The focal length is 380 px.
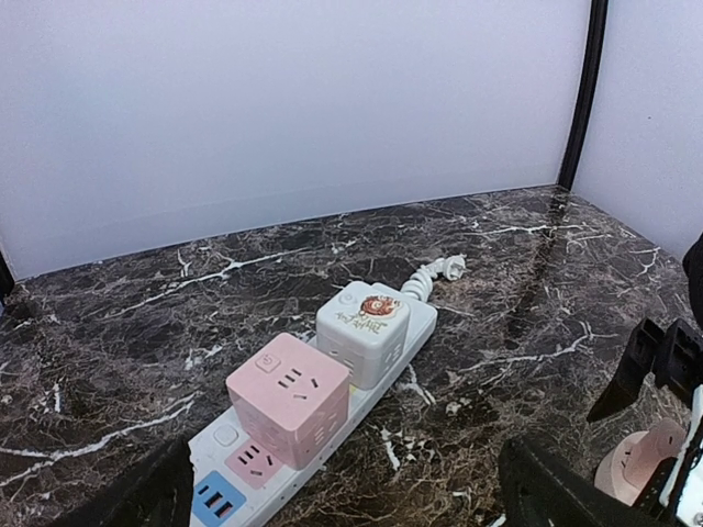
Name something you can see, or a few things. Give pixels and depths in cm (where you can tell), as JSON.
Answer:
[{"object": "pink cube adapter", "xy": [291, 395], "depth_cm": 21.5}, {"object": "small plug", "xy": [445, 266], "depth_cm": 45.5}, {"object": "white cube adapter", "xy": [363, 329], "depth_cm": 26.3}, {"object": "power strip", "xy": [417, 329]}]

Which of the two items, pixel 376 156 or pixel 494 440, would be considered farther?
pixel 376 156

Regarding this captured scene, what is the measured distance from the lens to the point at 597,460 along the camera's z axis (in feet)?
0.809

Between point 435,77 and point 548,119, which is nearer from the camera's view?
point 435,77

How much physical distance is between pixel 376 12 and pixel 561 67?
0.466 m

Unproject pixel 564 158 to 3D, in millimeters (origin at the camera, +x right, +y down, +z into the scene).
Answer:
(551, -264, 800)

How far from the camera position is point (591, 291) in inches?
17.60

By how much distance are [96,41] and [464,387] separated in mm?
586

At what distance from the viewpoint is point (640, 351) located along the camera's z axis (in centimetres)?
18.8

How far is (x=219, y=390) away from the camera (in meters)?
0.317

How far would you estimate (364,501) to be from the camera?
0.237 meters

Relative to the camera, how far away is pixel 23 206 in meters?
0.413

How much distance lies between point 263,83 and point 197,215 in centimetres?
21.8

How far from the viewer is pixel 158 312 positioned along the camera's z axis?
1.304 feet

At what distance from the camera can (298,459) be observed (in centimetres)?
21.9

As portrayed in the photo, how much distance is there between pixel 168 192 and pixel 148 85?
16.0cm

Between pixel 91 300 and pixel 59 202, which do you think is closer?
pixel 91 300

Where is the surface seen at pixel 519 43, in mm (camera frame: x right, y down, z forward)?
(338, -424, 580)
